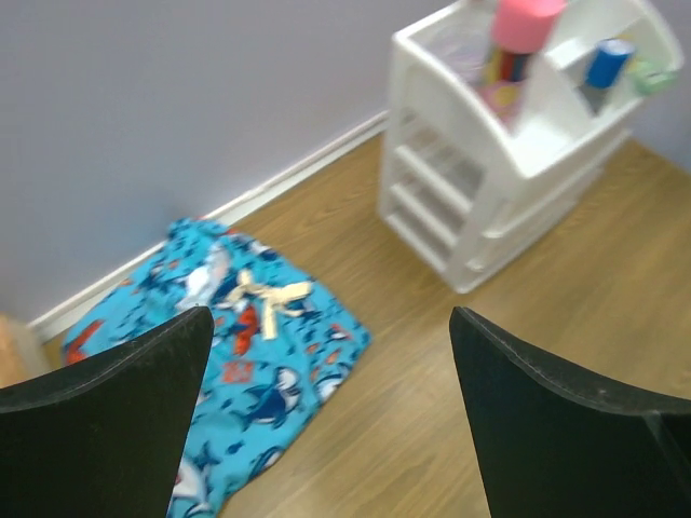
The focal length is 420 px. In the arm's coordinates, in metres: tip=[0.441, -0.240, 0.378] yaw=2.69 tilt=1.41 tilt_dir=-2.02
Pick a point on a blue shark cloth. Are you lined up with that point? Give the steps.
Blue shark cloth: pixel (288, 344)
Where the gripper would land if lowered vertically: (346, 451)
Gap right in the picture ≈ -0.063 m
Gap up in the picture ≈ 0.104 m
Picture right, in the arm's axes = (cos(yaw), sin(yaw)) = (cos(2.69), sin(2.69)) = (-0.900, 0.436)
Picture up, in the arm's axes = (-sin(yaw), cos(yaw)) = (-0.436, -0.900)
Move = gap right × picture right + gap up × picture up = -0.063 × (-0.900, 0.436) + 0.104 × (-0.436, -0.900) = (0.011, -0.121) m
Target = tip + move = (0.441, -0.240) + (0.011, -0.121) = (0.452, -0.361) m
Distance to move = √(0.011² + (-0.121)²) = 0.121 m
Lined up (within 0.02 m)? 0.121 ≥ 0.02, so no
